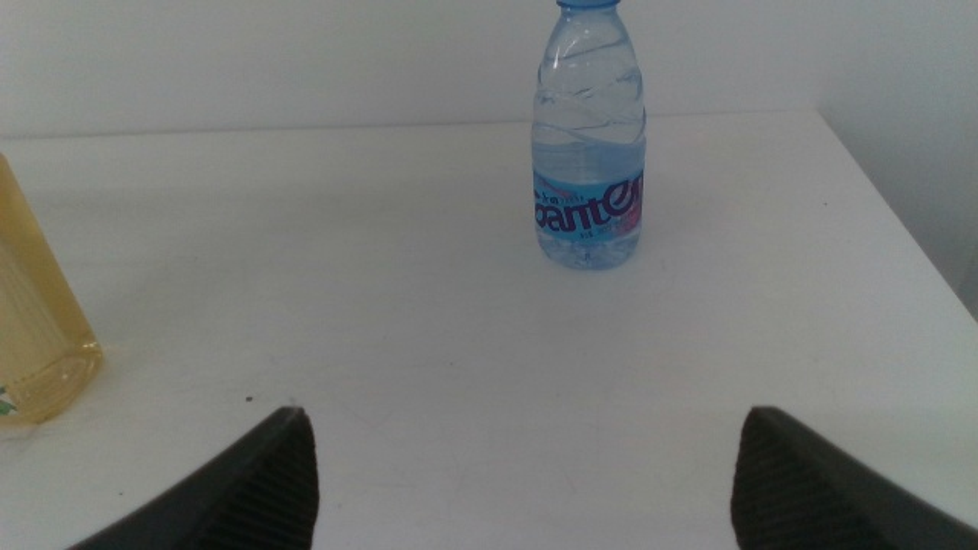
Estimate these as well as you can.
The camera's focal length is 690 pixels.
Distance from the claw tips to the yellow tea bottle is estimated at 12.4 inches.
